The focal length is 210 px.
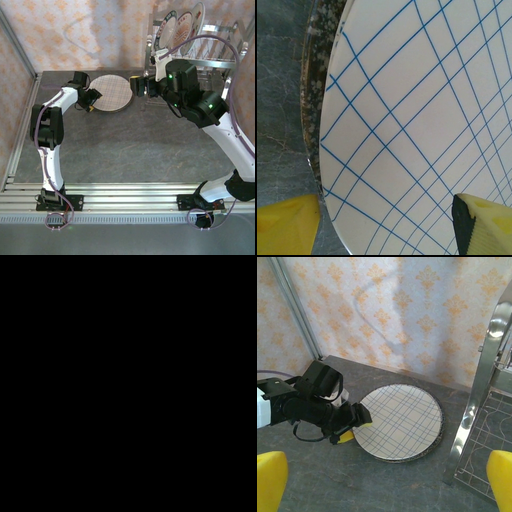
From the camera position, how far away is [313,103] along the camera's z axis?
0.08 metres

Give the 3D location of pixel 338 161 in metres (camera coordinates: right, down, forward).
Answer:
(-0.022, 0.017, 0.101)

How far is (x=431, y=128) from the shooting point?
5.16 inches

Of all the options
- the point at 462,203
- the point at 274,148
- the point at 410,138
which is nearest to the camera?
the point at 462,203

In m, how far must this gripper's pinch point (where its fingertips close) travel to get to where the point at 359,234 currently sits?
0.04

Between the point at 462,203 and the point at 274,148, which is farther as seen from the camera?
the point at 274,148

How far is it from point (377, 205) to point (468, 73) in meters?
0.10

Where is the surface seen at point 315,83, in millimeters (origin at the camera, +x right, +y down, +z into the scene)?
(-27, -17, 82)

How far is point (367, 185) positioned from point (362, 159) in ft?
0.06

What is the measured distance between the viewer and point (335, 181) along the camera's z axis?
0.340ft

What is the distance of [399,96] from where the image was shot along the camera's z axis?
0.11 meters

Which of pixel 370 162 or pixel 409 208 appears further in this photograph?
pixel 409 208

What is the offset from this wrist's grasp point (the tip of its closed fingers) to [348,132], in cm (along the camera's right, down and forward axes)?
(-1.7, -3.3, 0.6)

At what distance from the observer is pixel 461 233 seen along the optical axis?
8.3 centimetres

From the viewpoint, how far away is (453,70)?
0.404 ft

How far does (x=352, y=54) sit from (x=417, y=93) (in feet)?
0.14

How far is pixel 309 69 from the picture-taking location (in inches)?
3.07

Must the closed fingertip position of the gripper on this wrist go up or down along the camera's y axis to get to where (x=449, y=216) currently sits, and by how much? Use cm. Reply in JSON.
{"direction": "down", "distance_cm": 4.0}

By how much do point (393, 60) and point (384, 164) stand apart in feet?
0.19

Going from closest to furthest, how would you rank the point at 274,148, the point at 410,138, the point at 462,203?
the point at 462,203, the point at 274,148, the point at 410,138

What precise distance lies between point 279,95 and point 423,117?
7.8cm

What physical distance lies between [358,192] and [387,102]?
0.05m

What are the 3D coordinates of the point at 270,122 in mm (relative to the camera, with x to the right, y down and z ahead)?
(-55, -2, 100)

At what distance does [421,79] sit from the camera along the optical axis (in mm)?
114

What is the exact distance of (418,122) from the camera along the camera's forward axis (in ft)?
0.41

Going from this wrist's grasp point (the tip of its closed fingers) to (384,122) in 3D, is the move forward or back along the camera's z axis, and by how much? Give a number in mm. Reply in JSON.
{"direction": "forward", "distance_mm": 17}

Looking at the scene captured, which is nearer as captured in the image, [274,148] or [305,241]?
[305,241]
